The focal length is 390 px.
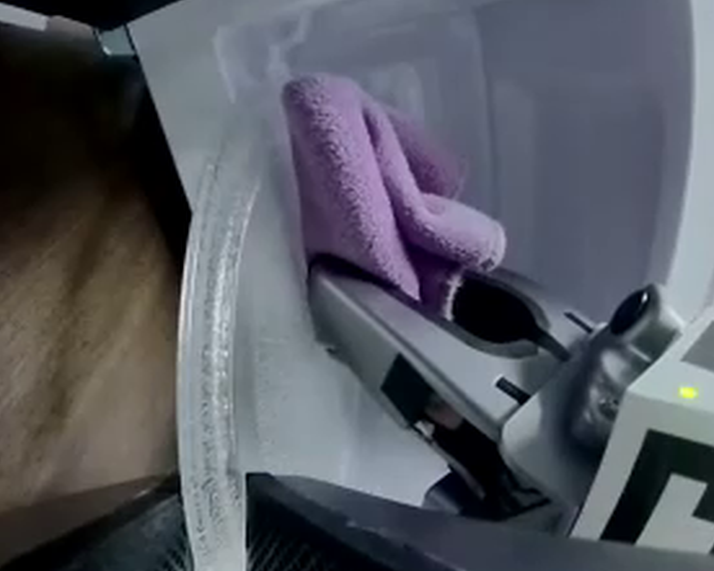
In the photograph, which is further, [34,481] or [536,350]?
[536,350]

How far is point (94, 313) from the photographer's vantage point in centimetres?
10.6

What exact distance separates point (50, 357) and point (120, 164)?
0.08 metres

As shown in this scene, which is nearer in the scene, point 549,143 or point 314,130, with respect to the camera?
point 314,130

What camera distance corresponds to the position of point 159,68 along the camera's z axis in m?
0.12

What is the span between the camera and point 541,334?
154 mm

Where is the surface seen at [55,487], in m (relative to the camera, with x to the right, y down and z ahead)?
(-0.079, 0.059, 0.079)

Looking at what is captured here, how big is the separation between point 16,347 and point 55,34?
0.11m

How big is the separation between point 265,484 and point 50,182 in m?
0.11

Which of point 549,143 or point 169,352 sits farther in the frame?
point 549,143

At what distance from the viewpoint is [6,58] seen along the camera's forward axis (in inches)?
2.80

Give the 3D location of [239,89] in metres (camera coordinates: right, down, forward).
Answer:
(-0.040, -0.074, 0.133)

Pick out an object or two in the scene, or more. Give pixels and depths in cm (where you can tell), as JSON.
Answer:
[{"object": "cloth", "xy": [378, 184], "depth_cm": 14.3}, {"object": "glass turntable plate", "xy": [213, 370]}]

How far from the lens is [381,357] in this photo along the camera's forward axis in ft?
0.47

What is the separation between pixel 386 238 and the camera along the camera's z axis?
14.8 centimetres

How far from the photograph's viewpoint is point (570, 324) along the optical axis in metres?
0.16

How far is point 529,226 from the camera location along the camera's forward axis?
0.38m

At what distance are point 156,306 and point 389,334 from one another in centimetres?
9.4
